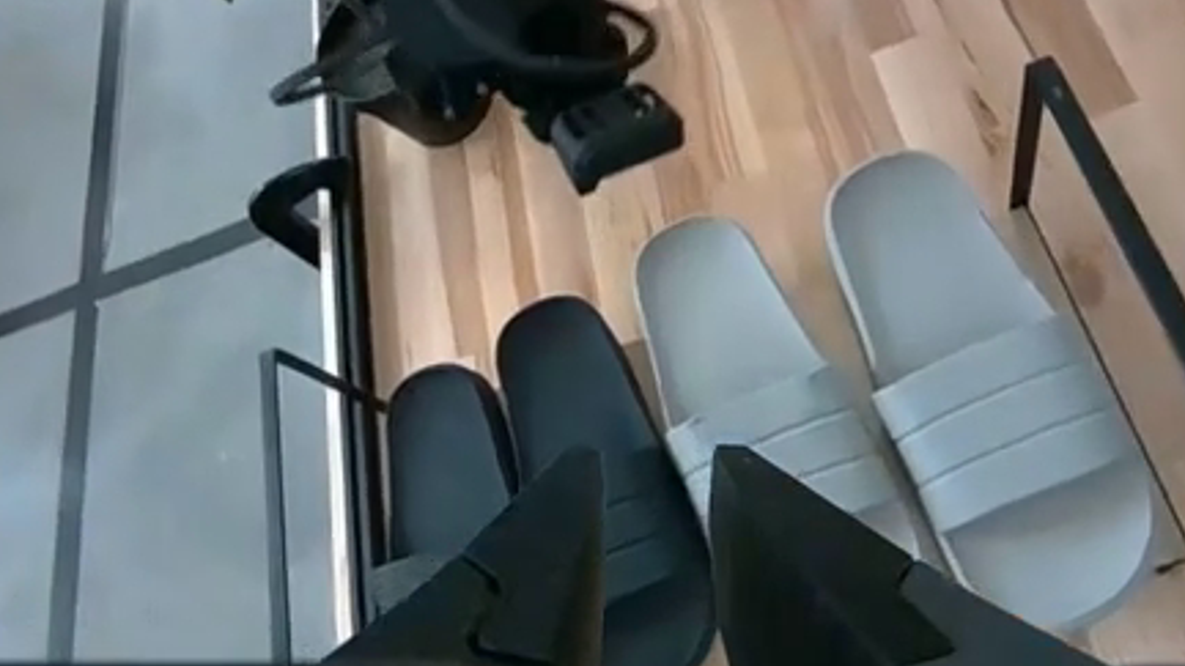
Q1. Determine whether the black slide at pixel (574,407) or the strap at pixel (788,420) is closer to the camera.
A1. The strap.

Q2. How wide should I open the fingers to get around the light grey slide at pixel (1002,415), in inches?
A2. ~3.7in.

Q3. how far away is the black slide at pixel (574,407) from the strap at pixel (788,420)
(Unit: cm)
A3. ~13.4cm.

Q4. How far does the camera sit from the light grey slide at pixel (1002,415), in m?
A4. ~0.403m.

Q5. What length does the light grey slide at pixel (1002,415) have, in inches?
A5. ~10.1in.

